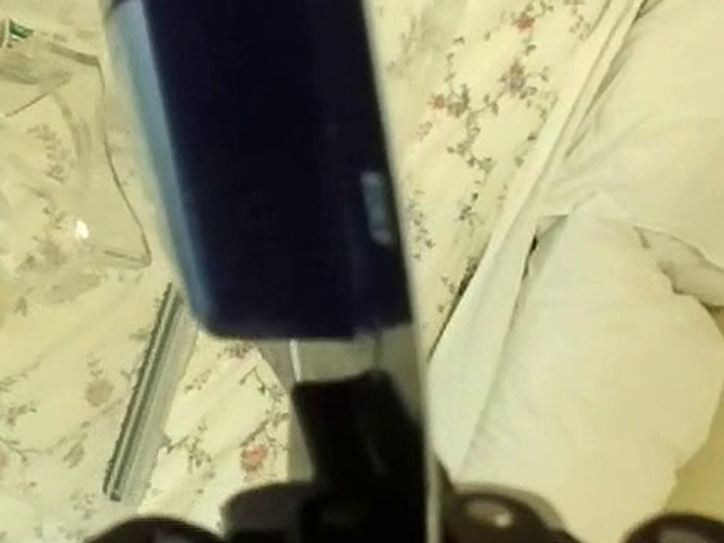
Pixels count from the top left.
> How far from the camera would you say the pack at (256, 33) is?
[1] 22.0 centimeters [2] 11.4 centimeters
2
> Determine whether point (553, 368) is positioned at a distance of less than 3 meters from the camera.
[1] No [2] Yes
2
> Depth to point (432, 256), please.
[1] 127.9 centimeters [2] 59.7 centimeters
1
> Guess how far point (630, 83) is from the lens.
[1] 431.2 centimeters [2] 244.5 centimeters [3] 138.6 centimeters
3
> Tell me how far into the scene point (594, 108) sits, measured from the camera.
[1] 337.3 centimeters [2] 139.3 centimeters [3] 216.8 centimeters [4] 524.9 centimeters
2
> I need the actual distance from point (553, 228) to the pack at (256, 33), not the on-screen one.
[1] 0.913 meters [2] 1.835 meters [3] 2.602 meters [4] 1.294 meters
4
